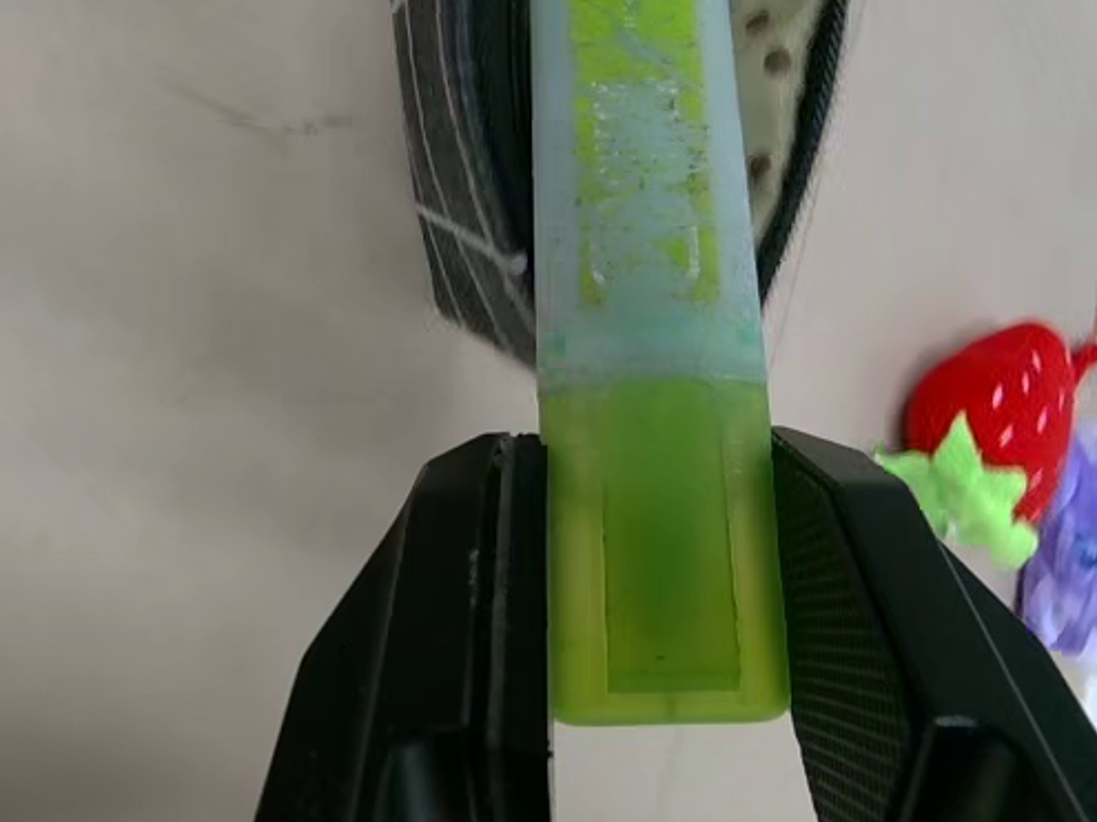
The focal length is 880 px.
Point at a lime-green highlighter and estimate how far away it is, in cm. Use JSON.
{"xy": [657, 424], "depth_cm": 9.0}
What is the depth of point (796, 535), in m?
0.084
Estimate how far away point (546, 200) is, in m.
0.105
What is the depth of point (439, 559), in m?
0.072
